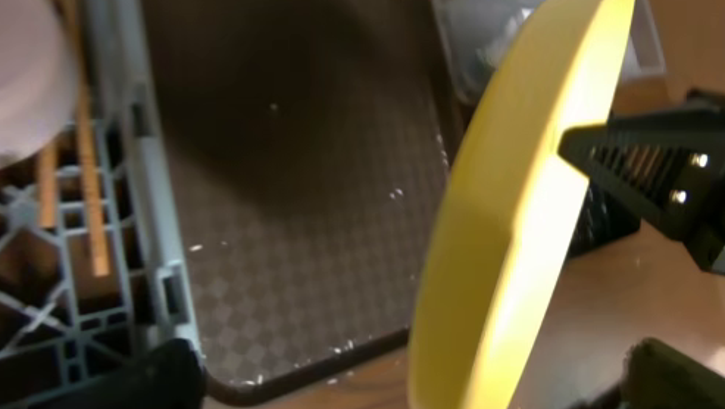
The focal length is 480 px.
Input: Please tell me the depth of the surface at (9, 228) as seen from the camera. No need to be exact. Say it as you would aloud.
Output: Twenty-eight centimetres.
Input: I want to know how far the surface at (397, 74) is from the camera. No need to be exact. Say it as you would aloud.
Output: Forty-seven centimetres.
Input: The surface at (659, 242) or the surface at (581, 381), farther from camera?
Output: The surface at (659, 242).
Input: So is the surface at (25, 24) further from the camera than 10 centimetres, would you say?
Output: Yes.
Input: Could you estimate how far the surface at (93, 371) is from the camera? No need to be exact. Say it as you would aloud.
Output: Twenty-nine centimetres.
